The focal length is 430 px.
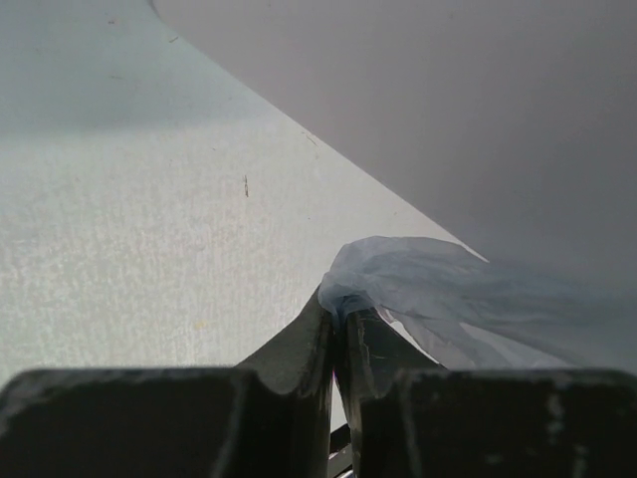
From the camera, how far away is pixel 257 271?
223 millimetres

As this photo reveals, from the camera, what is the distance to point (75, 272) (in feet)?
0.54

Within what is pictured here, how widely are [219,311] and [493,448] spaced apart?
0.20 metres

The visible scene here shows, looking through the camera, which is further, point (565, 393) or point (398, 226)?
point (398, 226)

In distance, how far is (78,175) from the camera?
0.497ft

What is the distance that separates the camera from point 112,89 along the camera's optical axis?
146 mm

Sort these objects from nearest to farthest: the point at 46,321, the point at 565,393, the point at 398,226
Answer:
the point at 565,393
the point at 46,321
the point at 398,226

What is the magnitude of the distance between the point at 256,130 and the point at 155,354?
0.12 meters

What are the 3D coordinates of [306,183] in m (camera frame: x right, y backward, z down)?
(-0.006, -0.217, -0.028)

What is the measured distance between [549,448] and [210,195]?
0.17 metres

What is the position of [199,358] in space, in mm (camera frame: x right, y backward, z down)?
(-61, -226, 62)

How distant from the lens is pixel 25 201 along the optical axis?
145mm

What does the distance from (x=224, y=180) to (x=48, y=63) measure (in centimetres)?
7.4

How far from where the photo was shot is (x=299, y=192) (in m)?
0.22

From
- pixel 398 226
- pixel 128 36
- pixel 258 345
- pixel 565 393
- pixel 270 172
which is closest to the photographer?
pixel 565 393

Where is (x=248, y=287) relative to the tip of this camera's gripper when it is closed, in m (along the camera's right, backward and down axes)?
(-0.044, -0.075, 0.007)

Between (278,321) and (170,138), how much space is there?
126mm

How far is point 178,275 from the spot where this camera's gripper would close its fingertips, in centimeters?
8.3

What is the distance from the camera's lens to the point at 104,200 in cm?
16.1

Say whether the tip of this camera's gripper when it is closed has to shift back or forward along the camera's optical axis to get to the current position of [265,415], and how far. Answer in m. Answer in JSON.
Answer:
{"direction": "back", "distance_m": 0.107}

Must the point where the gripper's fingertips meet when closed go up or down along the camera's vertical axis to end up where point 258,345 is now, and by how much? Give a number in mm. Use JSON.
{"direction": "down", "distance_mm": 43}

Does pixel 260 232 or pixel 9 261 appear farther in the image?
pixel 260 232

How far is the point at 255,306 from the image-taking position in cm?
23.4

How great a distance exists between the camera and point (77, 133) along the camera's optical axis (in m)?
0.15

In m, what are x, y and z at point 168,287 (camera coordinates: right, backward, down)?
(-0.066, -0.194, 0.022)

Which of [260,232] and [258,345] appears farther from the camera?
[258,345]

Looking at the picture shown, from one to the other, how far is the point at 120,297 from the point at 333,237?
11.6 centimetres
